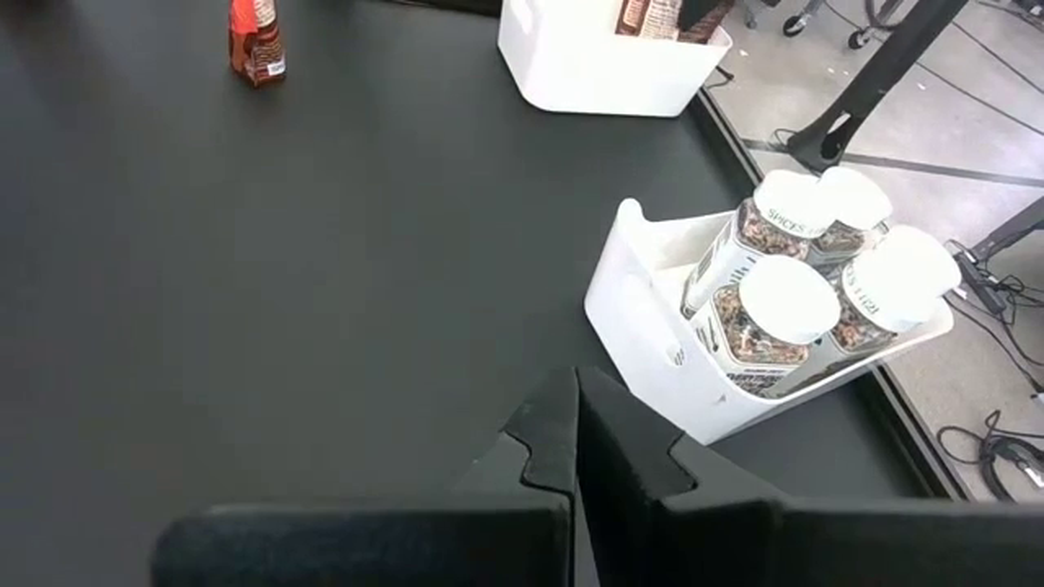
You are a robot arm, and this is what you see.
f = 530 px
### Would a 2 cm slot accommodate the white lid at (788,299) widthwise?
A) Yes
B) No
B) No

